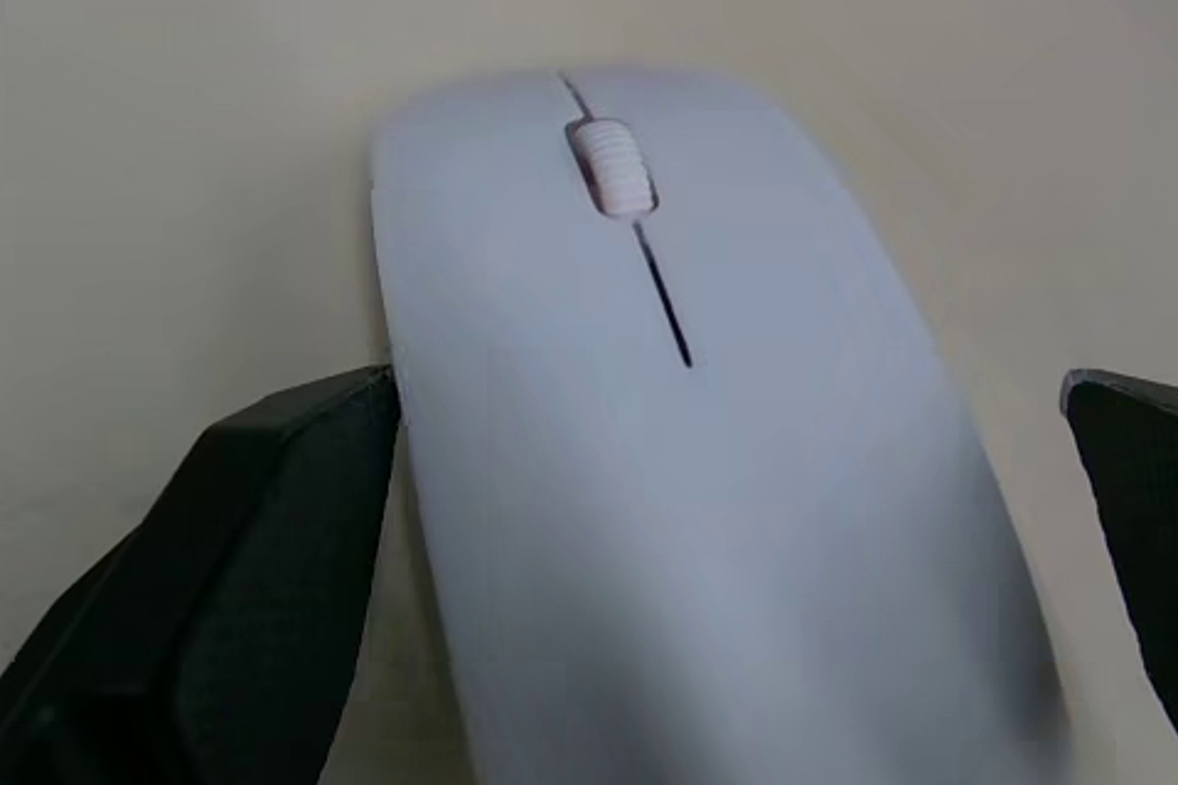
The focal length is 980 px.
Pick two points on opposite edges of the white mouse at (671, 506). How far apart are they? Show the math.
Actual span ≈ 5.4 cm
Edge pixels: (431, 556), (978, 443)
Span in pixels = √((978 - 431)² + (556 - 443)²) = 559 px
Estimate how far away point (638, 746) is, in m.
0.075
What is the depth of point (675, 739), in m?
0.073
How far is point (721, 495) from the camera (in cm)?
8.7
